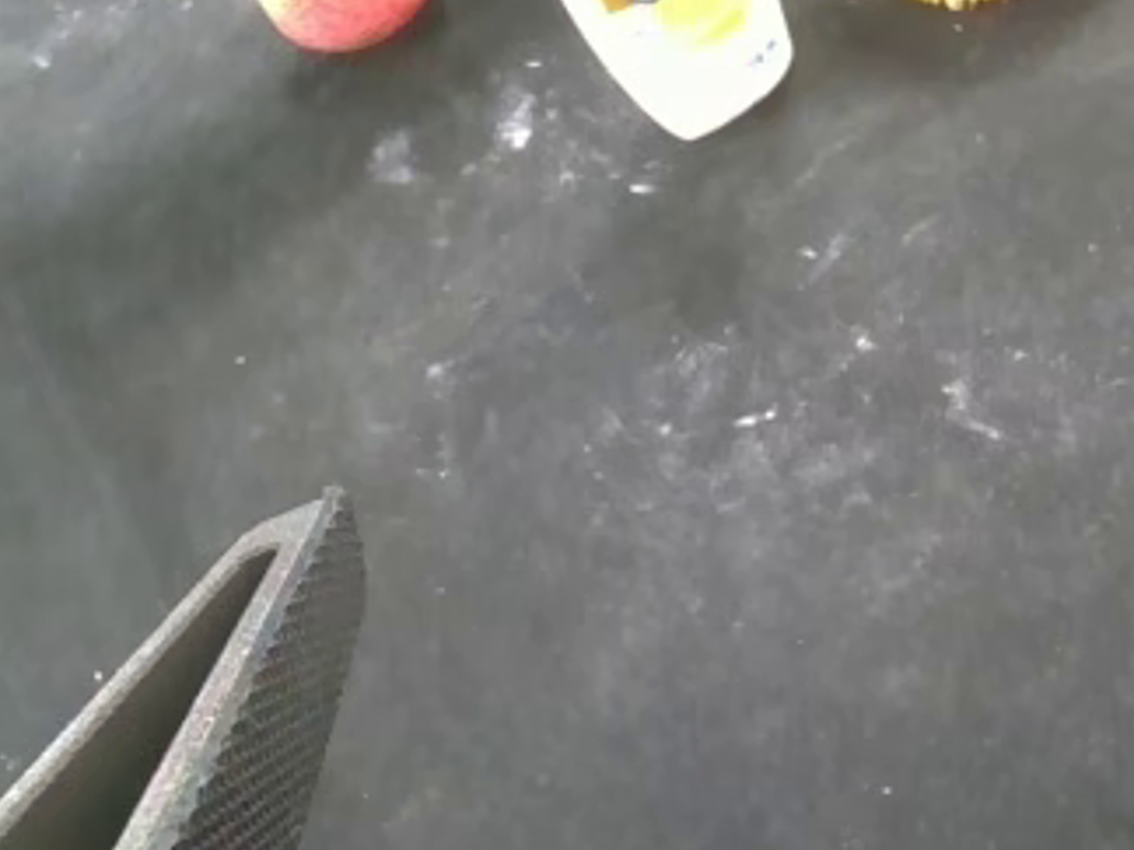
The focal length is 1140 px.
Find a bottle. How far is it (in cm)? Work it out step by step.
Location: (677, 12)
Edges: (593, 47), (789, 47)
Size in pixels = 789 − 593 = 196 px
True size ≈ 6.1 cm
Distance from the camera = focal length × true size / size in pixels = 1140 × 6.1 / 196 = 35.5 cm
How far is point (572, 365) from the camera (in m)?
0.340
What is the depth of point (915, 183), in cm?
32.8
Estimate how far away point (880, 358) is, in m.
0.307
